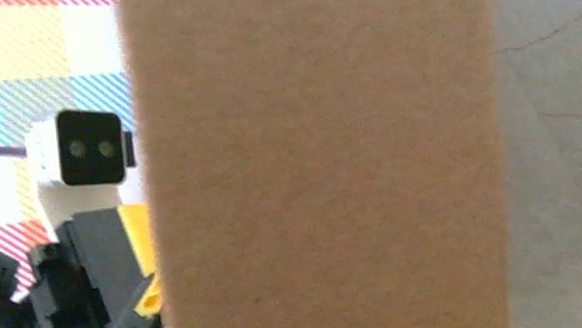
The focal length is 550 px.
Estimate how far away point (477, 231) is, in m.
0.072
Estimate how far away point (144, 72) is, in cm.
6.7
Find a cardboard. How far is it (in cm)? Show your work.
Location: (304, 23)
Edges: (156, 231), (503, 204)
Size in the image = √((503 - 156)² + (231 - 204)²) = 348 px
Physical size ≈ 4.5 cm
Distance = focal length × physical size / size in the image = 550 × 4.5 / 348 = 7.1 cm
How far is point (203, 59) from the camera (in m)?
0.067
